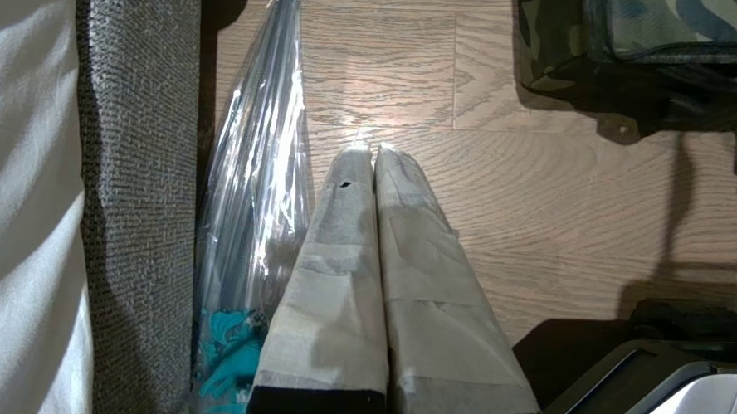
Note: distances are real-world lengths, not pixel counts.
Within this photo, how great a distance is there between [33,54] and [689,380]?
1.347ft

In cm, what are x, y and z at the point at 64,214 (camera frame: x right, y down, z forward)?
(-14.5, 0.4, 24.3)

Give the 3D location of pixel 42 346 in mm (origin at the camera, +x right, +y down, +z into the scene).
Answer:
(-140, 60, 221)

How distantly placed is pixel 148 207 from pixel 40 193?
0.414 feet

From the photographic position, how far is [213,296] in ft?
1.691

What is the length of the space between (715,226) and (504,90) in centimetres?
27.6

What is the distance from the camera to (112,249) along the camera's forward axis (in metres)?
0.296

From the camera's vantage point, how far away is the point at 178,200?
0.415 meters

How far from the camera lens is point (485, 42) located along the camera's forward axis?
1.990 ft

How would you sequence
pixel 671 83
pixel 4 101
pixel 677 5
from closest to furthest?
pixel 4 101, pixel 677 5, pixel 671 83

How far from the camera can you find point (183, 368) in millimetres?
446

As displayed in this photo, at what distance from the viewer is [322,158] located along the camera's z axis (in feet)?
1.970

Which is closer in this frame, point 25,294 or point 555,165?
point 25,294

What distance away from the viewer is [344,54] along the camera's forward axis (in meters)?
0.598

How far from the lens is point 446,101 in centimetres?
60.5

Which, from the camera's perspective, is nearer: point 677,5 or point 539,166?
point 677,5

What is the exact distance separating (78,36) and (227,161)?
11.11 inches
